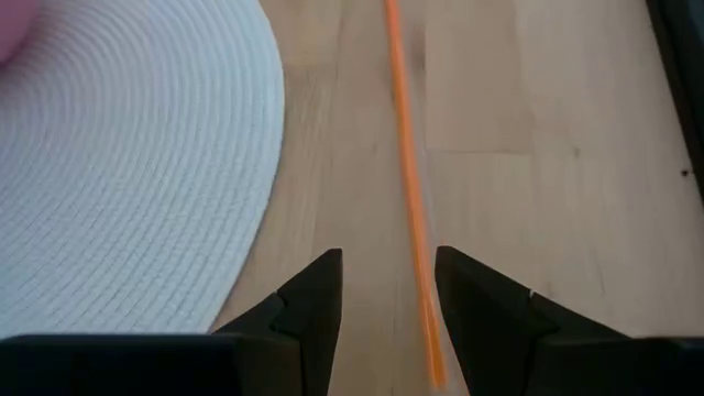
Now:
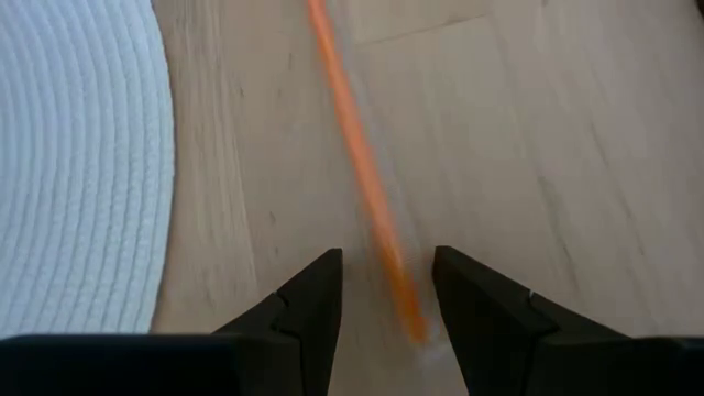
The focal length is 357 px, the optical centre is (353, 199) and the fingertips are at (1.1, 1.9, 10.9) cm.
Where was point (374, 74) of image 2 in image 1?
[436, 174]
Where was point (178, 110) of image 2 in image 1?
[282, 163]
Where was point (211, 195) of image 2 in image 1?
[289, 231]
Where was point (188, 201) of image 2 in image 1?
[270, 231]
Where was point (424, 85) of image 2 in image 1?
[471, 191]
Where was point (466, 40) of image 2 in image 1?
[511, 167]
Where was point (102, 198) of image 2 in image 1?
[208, 211]
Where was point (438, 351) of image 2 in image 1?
out of view
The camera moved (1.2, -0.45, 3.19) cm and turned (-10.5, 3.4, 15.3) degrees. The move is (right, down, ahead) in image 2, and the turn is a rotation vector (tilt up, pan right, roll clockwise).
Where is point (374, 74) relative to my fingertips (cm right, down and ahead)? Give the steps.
In image 1: (436, 174)
Lens distortion: small
With the camera's turn undone = (436, 174) rotated by (10.5, -3.4, -15.3) degrees = (398, 89)
Shift in x = 398 - 374 = 24 px
Pixels from centre = 398 - 353 = 45 px
Depth = (focal length × move right - pixels from centre × move ahead) / shift = (357 × 1.2 - 45 × 3.19) / 24 = (428.4 - 143.55) / 24 = 284.85 / 24 = 11.9 cm
Right of the camera = (x - centre x) × depth / focal length = (374 - 353) × 11.9 / 357 = 0.7 cm
Down from the camera = (y - centre y) × depth / focal length = (74 - 199) × 11.9 / 357 = -4.2 cm
From the fingertips = (right, down, depth) - fingertips = (0.7, -4.2, 11.9) - (1.1, 1.9, 10.9) = (-0.4, -6.1, 1.0) cm
Between the fingers? no
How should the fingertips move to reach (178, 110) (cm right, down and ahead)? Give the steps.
In image 1: (282, 163)
Lens distortion: small
With the camera's turn undone = (282, 163) rotated by (10.5, -3.4, -15.3) degrees = (241, 119)
Shift in x = 241 - 178 = 63 px
Pixels from centre = 241 - 353 = -112 px
Depth = (focal length × move right - pixels from centre × move ahead) / shift = (357 × 1.2 - (-112) × 3.19) / 63 = (428.4 - (-357.28)) / 63 = 785.68 / 63 = 12.5 cm
Right of the camera = (x - centre x) × depth / focal length = (178 - 353) × 12.5 / 357 = -6.1 cm
Down from the camera = (y - centre y) × depth / focal length = (110 - 199) × 12.5 / 357 = -3.1 cm
From the fingertips = (right, down, depth) - fingertips = (-6.1, -3.1, 12.5) - (1.1, 1.9, 10.9) = (-7.2, -5.0, 1.6) cm
Between the fingers? no
